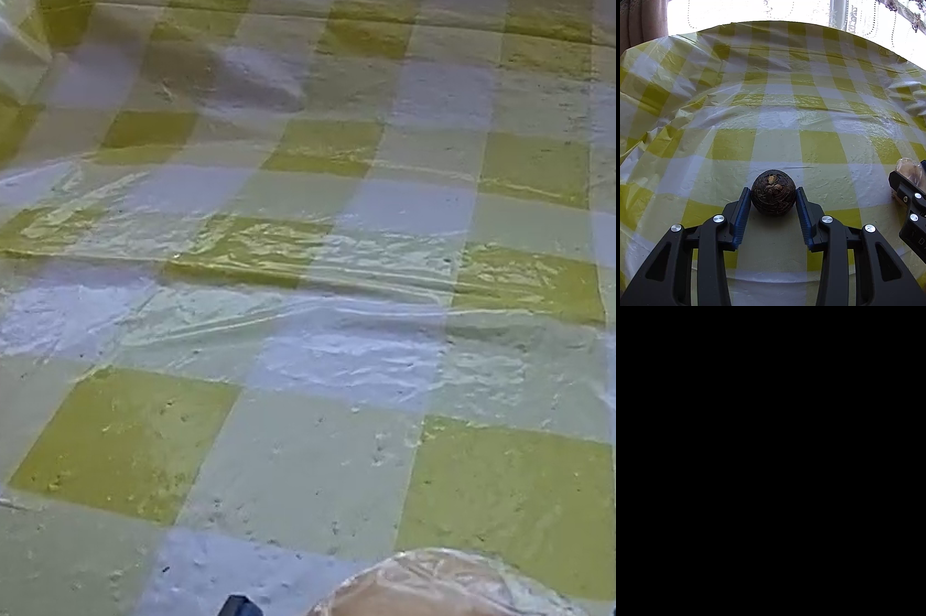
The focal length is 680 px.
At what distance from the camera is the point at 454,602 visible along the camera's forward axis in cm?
10.7

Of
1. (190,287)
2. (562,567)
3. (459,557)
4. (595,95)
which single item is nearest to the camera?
(459,557)

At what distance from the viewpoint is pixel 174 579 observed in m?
0.154

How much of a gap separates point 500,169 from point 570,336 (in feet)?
0.470

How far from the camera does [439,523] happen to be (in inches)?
6.40

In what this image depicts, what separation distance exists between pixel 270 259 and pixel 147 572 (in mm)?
147

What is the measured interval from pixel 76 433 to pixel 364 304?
0.111 metres

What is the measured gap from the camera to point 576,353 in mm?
217

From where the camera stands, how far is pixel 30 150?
0.400 m

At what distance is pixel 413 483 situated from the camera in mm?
175

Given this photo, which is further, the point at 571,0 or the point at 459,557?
the point at 571,0

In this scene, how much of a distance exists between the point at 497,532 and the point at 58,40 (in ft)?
1.470

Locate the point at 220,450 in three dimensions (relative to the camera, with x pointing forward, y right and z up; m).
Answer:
(0.189, -0.026, -0.039)

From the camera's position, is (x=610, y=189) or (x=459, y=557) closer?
(x=459, y=557)

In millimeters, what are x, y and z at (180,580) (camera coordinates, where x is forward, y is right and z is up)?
(154, -33, -64)

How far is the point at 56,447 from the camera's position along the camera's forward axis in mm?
193

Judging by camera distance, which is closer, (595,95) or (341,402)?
(341,402)

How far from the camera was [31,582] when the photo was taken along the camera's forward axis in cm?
15.4

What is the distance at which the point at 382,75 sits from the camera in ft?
1.310

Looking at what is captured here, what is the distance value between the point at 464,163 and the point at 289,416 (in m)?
0.202

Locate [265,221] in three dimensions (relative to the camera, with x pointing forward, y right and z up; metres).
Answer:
(0.304, -0.020, 0.039)

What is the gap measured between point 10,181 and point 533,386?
0.312m

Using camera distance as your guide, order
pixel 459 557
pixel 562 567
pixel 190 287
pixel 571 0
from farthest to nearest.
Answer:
1. pixel 571 0
2. pixel 190 287
3. pixel 562 567
4. pixel 459 557
